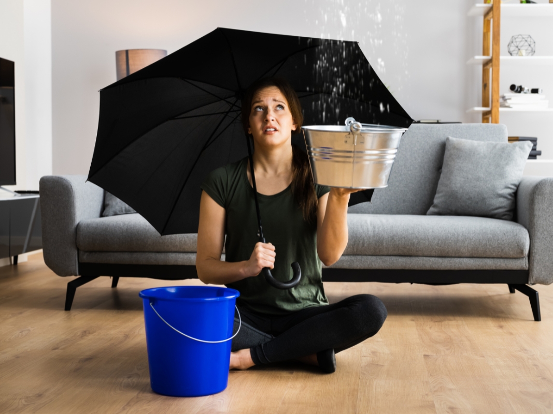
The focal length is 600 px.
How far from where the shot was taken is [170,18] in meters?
4.73

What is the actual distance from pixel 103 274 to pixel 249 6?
283 cm

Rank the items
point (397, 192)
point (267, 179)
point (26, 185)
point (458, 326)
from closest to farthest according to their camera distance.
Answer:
1. point (267, 179)
2. point (458, 326)
3. point (397, 192)
4. point (26, 185)

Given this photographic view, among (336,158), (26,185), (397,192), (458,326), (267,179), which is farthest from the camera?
(26,185)

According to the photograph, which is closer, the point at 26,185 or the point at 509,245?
the point at 509,245

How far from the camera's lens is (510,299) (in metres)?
2.92

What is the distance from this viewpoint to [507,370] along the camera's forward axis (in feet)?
5.94

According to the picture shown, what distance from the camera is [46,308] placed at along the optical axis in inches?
103

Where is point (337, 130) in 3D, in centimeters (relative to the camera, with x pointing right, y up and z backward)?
(13, 16, -125)

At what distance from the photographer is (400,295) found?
9.93ft

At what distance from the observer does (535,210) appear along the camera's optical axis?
245 cm

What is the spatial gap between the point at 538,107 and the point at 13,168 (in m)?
3.63

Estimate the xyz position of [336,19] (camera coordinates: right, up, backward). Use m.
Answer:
(0.46, 1.44, -4.60)

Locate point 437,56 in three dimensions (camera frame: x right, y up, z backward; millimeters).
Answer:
(1236, 1155, -4589)

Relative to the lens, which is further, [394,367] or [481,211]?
[481,211]

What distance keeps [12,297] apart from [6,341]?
82cm

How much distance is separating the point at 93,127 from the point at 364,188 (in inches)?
158

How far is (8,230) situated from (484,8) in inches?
141

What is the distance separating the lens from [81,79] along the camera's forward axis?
483 cm

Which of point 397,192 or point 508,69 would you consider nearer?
point 397,192

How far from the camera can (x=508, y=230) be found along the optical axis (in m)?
2.44

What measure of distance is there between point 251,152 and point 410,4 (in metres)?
3.32

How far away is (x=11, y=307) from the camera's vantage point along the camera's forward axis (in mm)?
2641
